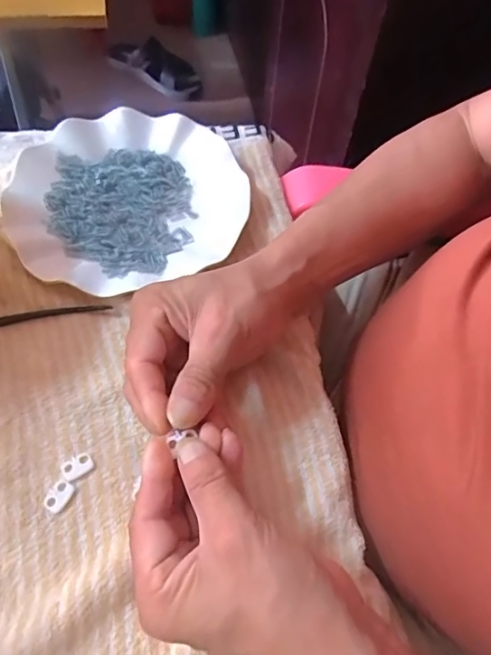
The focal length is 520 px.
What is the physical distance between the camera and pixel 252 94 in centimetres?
146.4

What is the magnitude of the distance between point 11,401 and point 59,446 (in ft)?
0.15

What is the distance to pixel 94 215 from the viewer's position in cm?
41.1

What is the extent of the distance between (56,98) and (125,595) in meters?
1.14

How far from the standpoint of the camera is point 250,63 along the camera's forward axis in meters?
1.43

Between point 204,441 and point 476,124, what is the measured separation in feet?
1.02

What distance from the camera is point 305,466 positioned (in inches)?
13.07

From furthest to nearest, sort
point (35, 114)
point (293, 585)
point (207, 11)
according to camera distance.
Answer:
1. point (207, 11)
2. point (35, 114)
3. point (293, 585)

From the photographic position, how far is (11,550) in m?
0.30

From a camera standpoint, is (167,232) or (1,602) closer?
(1,602)

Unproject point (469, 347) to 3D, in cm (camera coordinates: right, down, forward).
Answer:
(12.1, 1.1, 28.0)

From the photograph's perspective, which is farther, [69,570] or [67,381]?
[67,381]

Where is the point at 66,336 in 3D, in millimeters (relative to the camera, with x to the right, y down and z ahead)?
(-125, 6, 368)

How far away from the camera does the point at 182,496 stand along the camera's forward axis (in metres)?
0.29

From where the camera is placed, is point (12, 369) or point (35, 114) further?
point (35, 114)

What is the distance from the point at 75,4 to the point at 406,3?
360mm

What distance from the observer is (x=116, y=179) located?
43.0 cm

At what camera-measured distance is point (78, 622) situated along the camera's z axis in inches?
10.91

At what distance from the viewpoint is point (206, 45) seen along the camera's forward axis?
1.45 meters

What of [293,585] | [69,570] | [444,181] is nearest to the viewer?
[293,585]

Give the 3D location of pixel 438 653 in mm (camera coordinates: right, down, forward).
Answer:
(122, 207, 327)

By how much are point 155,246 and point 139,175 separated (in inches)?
2.81

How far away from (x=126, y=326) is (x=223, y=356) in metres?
0.10
